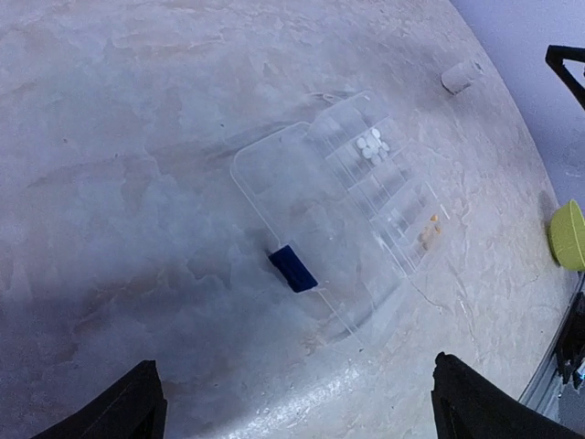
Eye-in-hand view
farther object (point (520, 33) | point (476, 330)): point (520, 33)
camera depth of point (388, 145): 24.3 cm
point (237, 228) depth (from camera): 16.7 cm
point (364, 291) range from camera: 19.2 cm
